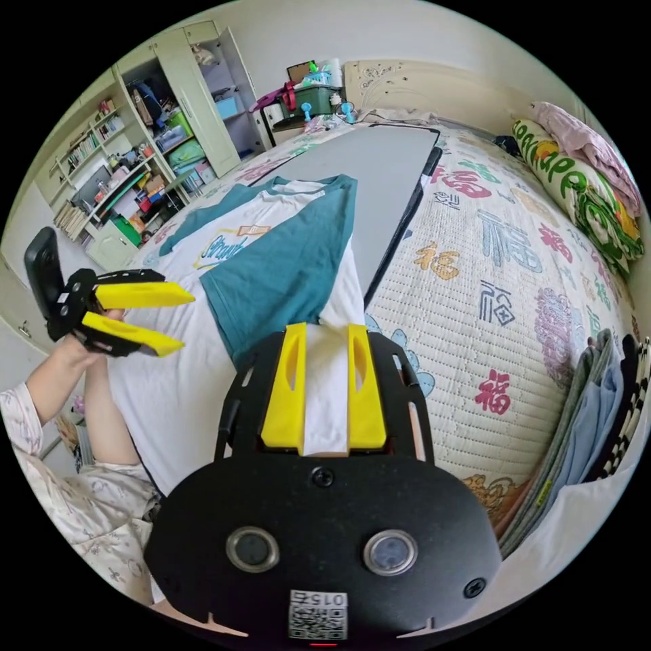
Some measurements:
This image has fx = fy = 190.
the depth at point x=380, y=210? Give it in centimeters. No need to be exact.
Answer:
47 centimeters.
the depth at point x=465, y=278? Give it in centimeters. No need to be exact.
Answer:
37 centimeters.
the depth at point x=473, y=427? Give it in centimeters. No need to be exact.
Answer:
25 centimeters.
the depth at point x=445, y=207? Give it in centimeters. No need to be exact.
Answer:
47 centimeters.
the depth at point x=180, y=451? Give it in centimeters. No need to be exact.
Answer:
31 centimeters.
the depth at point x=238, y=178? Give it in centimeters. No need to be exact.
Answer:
102 centimeters.
